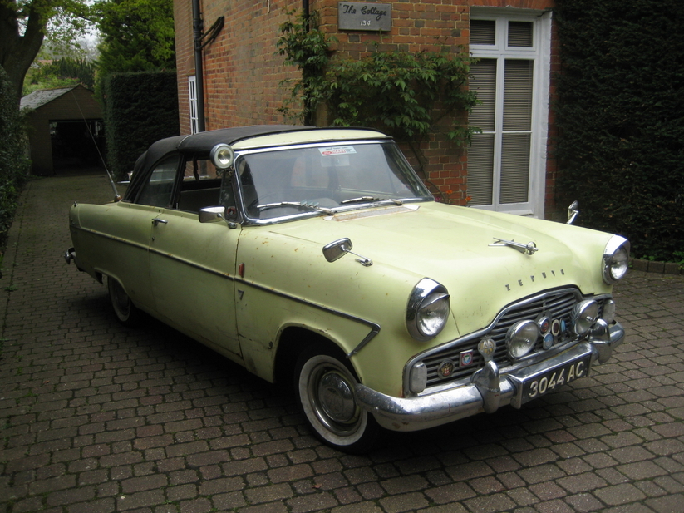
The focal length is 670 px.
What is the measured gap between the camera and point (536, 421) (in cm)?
380

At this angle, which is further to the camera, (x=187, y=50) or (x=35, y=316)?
(x=187, y=50)

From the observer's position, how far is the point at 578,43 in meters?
7.58

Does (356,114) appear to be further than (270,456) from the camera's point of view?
Yes

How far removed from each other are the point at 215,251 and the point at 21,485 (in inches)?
63.5

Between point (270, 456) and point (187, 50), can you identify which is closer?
point (270, 456)

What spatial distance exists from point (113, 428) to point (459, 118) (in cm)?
533

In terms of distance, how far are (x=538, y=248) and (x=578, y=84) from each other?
476 cm

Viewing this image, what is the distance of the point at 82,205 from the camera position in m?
6.03

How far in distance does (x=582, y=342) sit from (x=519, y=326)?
59 centimetres

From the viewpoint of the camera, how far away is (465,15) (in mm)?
7449

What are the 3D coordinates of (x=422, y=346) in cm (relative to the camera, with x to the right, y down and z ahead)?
(36, 40, 298)

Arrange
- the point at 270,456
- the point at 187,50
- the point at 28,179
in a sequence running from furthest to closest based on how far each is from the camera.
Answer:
the point at 28,179, the point at 187,50, the point at 270,456

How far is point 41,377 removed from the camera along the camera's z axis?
4.62 m

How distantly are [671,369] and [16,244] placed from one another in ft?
28.3

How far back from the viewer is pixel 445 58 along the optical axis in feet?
23.9

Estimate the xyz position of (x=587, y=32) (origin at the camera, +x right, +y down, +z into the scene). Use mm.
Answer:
(2742, -2500, 7438)

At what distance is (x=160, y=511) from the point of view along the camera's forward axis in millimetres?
3008

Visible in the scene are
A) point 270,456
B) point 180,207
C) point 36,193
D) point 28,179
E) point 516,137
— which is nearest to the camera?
point 270,456

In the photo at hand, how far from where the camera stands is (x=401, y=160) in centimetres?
480

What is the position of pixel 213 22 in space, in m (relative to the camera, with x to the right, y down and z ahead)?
(-2.18, -3.97, 11.27)

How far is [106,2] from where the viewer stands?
79.6 feet

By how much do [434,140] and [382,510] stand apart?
5324 millimetres
